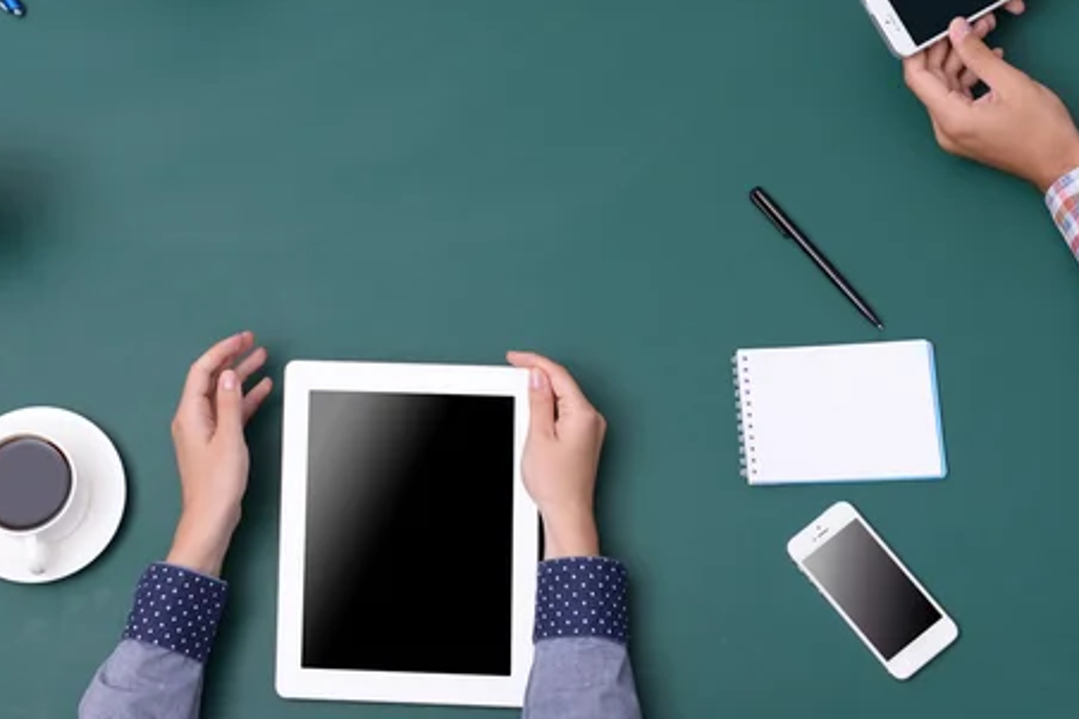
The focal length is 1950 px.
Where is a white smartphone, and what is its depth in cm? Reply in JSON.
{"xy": [872, 591], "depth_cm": 135.7}
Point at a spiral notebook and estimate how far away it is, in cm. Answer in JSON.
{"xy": [839, 414], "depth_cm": 139.2}
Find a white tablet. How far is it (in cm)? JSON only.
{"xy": [404, 536], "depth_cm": 137.4}
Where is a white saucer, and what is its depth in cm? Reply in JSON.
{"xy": [87, 464], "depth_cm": 139.8}
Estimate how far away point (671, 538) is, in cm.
138.0
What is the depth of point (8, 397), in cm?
142.0
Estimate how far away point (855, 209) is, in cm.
142.4
